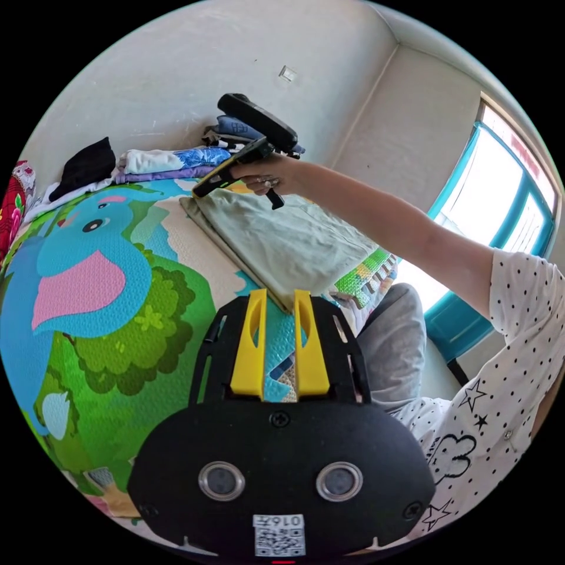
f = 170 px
Between point (253, 361) and point (253, 275), the nearer to the camera turns out to be point (253, 361).
Comparing point (332, 154) with point (163, 258), the object at greater depth is point (332, 154).
Comparing point (238, 248) and point (269, 245), the more distant object is point (269, 245).
Point (249, 168) appears at a camera distance of 26.2 cm.
